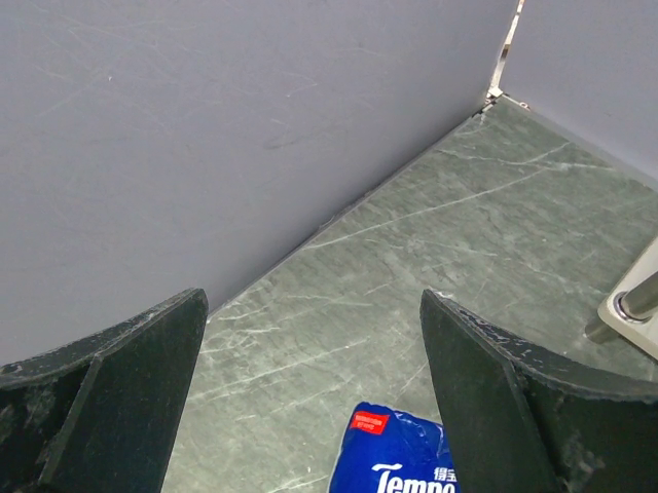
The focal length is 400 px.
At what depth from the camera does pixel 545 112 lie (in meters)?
0.57

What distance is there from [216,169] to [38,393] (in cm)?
29.6

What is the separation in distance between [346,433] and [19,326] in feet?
0.87

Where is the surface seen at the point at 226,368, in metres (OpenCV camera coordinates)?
(-0.104, 0.123, 0.414)

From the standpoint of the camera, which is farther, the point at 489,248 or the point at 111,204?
the point at 489,248

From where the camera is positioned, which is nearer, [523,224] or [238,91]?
[238,91]

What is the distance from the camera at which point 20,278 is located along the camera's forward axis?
0.28 metres

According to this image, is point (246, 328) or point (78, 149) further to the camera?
point (246, 328)

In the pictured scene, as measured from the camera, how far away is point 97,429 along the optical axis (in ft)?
0.25

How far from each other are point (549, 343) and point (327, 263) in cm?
24.6

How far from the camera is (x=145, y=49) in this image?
0.778 feet

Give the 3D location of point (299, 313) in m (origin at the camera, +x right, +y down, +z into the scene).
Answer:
(-0.031, 0.070, 0.438)

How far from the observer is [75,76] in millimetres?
222

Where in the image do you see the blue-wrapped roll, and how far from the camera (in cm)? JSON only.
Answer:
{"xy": [396, 452], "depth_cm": 27.2}

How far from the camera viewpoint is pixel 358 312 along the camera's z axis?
43.4 centimetres

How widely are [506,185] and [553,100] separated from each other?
6.43 inches

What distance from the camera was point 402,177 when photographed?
1.716 feet

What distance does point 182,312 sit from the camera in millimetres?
123
